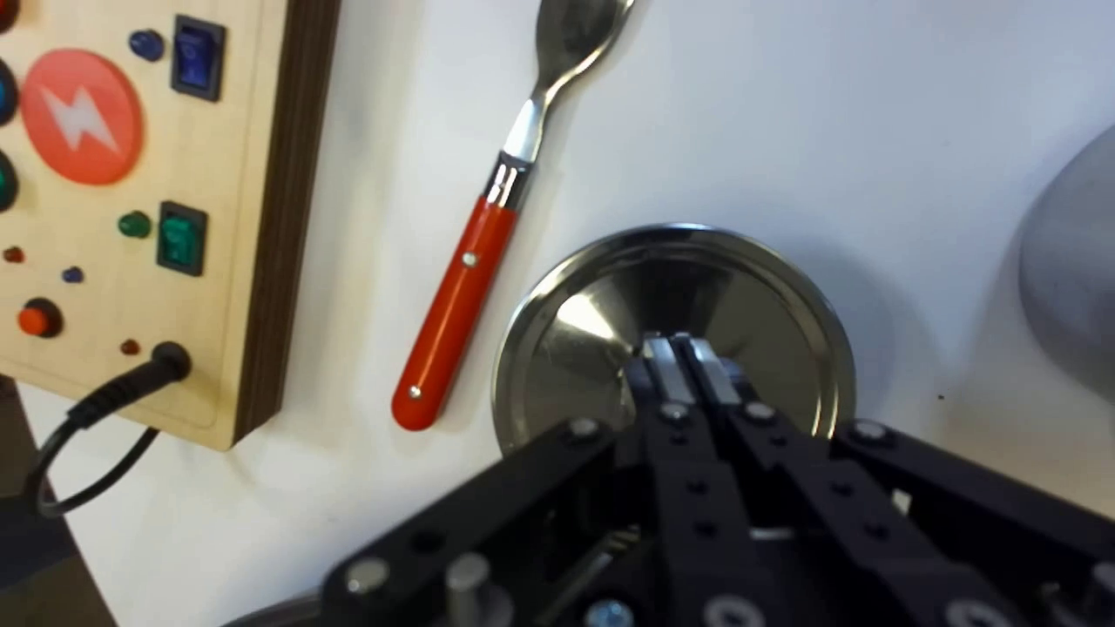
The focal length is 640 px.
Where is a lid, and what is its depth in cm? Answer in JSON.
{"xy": [667, 279], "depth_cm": 17.8}
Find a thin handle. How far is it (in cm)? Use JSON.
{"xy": [462, 293], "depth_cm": 20.7}
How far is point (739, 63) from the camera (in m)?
0.185
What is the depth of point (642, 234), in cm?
17.6
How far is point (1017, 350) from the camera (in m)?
0.191
